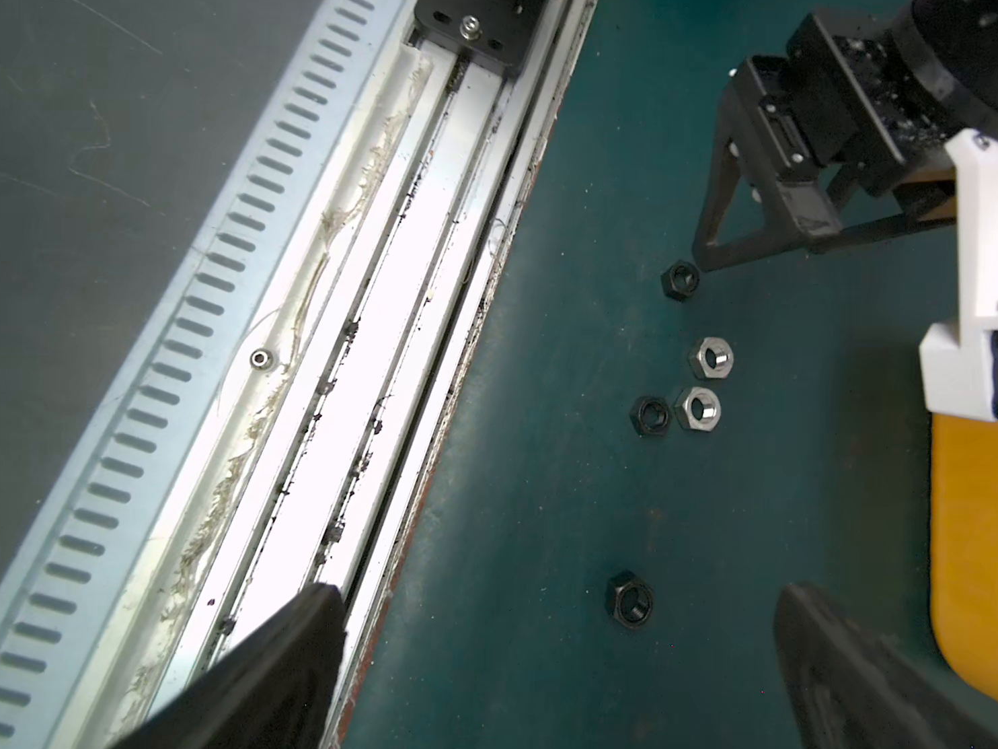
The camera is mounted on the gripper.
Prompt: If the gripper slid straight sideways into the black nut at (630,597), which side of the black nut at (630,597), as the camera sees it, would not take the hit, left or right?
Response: right

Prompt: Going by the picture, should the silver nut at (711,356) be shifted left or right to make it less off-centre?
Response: left

